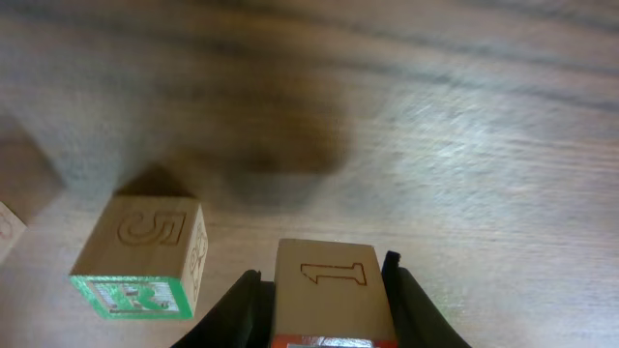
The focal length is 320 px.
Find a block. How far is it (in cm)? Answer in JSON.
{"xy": [136, 274], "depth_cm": 8.8}
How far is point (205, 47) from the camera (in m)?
0.076
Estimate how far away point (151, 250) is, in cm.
9.3
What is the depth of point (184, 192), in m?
0.110
